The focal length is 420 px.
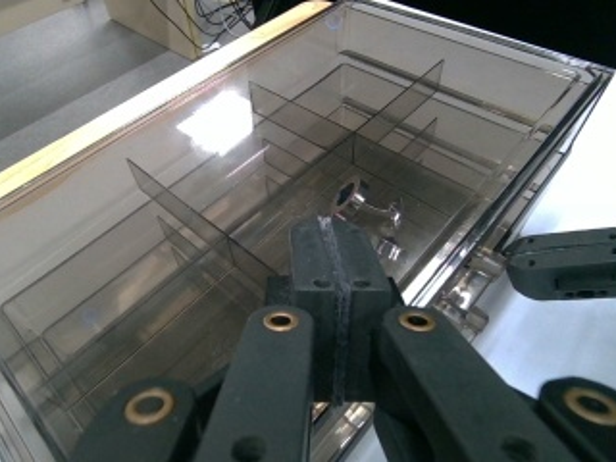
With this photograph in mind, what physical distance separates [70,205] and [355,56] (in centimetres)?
17.4

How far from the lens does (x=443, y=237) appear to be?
12.8 centimetres

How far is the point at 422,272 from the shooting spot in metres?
0.12

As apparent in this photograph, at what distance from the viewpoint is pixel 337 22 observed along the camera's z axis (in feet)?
0.77

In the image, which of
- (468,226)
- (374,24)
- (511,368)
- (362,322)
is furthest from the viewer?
(374,24)

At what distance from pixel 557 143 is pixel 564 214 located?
133 millimetres

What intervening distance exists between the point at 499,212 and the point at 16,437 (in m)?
0.14

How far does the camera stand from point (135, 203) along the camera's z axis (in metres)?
0.19

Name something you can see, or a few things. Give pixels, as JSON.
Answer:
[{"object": "divided top tray", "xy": [191, 203]}, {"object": "small silver trinket", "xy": [366, 205]}]

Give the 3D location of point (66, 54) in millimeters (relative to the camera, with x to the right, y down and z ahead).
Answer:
(-941, -687, 1560)

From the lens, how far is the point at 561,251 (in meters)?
0.17

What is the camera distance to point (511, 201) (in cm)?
13.4

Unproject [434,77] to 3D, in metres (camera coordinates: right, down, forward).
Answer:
(0.064, -0.078, 0.216)

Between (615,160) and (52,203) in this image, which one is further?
(615,160)

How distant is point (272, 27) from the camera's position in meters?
0.45

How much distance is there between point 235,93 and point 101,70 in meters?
1.56

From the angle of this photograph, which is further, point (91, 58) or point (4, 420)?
point (91, 58)

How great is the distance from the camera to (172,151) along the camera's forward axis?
0.19m
